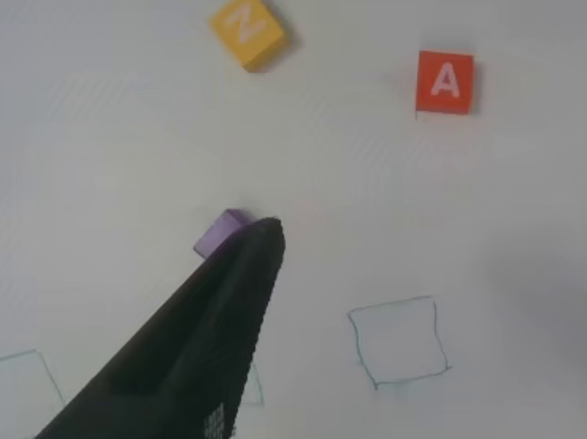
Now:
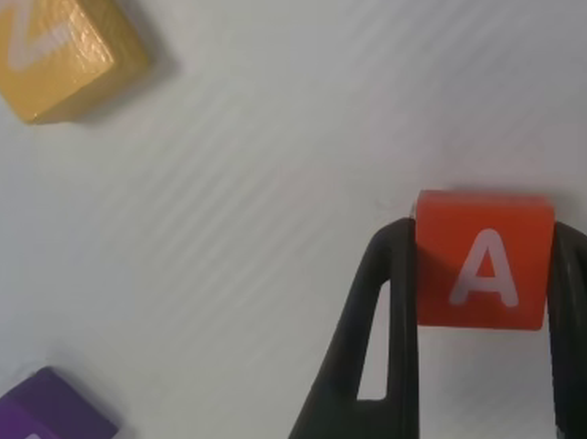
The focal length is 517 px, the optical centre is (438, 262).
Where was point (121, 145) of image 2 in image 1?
[275, 81]
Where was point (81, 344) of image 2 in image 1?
[254, 192]
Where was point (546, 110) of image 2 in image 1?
[467, 36]
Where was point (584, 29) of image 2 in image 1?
[475, 0]
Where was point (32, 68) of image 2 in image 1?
[248, 41]
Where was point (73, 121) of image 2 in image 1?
[252, 74]
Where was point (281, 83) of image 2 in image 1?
[348, 42]
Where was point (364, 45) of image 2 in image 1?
[383, 20]
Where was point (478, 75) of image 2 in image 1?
[434, 26]
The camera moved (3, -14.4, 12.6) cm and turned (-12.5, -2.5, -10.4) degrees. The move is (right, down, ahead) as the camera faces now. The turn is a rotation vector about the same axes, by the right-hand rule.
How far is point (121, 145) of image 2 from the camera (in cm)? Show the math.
Same point in image 1: (275, 81)
Lens distortion: small
Without the rotation = (275, 81) rotated by (12.5, 2.5, 10.4) degrees = (332, -83)
Shift in y = -83 - 145 = -228 px
Pixels from centre = -83 - 262 = -345 px
Depth = (focal length * move down - pixels from centre * move ahead) / shift = (517 * (-14.4) - (-345) * 12.6) / (-228) = (-7444.8 - (-4347)) / (-228) = -3097.8 / (-228) = 13.6 cm
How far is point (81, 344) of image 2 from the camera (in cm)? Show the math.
Same point in image 1: (254, 192)
Lens distortion: small
Without the rotation = (254, 192) rotated by (12.5, 2.5, 10.4) degrees = (295, 42)
Shift in y = 42 - 344 = -302 px
Pixels from centre = 42 - 262 = -220 px
Depth = (focal length * move down - pixels from centre * move ahead) / shift = (517 * (-14.4) - (-220) * 12.6) / (-302) = (-7444.8 - (-2772)) / (-302) = -4672.8 / (-302) = 15.5 cm
